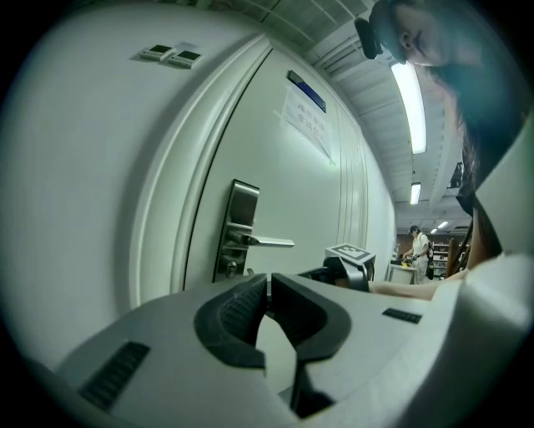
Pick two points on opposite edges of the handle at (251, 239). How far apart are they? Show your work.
Physical size: about 15.2 cm
Edge pixels: (227, 236), (292, 246)
Apparent size = sqrt((292 - 227)^2 + (246 - 236)^2) = 66 px
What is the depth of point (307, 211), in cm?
42.8
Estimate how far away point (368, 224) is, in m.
0.773
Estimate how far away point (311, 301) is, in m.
0.061
